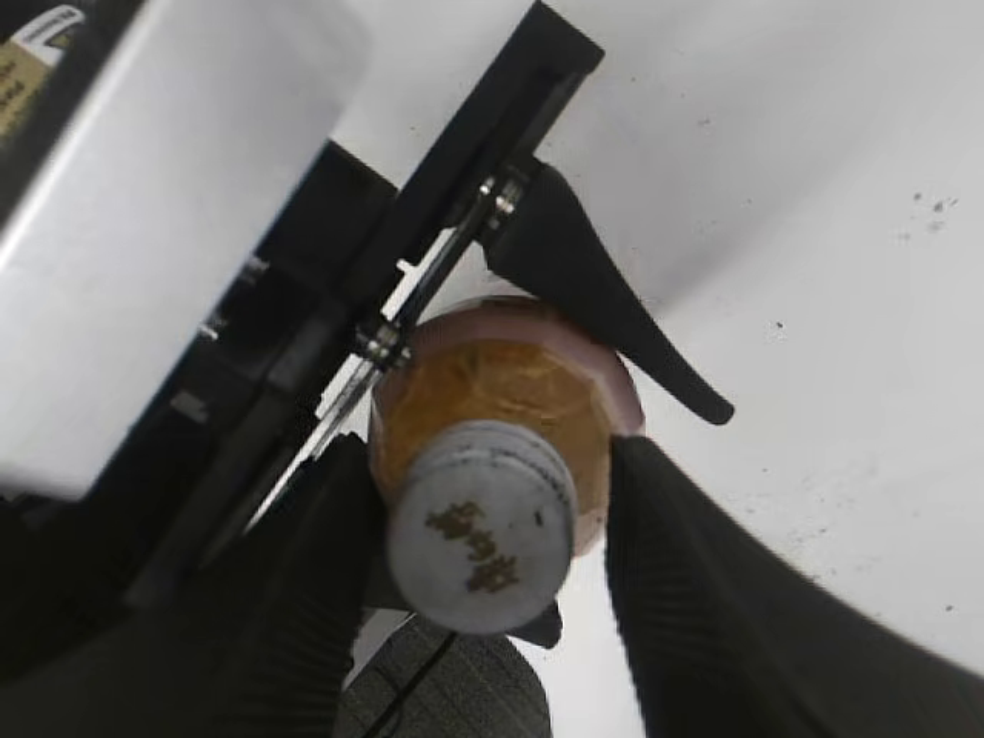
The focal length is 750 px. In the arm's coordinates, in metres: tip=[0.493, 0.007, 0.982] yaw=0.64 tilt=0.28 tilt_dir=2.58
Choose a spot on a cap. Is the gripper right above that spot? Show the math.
Cap: pixel (480, 528)
Where the gripper would land: (489, 499)
Offset right in the image ≈ 0.000 m
Offset up in the image ≈ -0.001 m
Image right, in the arm's axes = (cos(yaw), sin(yaw)) = (cos(0.64), sin(0.64)) = (0.802, 0.597)
Image up, in the arm's axes = (-sin(yaw), cos(yaw)) = (-0.597, 0.802)
Move = offset right * image right + offset up * image up = 0.000 * (0.802, 0.597) + (-0.001) * (-0.597, 0.802) = (0.001, -0.001) m
New position = tip + move = (0.493, 0.007) + (0.001, -0.001) = (0.494, 0.006) m
Distance to move = sqrt(0.001^2 + (-0.001)^2) = 0.001 m
Lined up (within 0.02 m)? 0.001 < 0.02, so yes
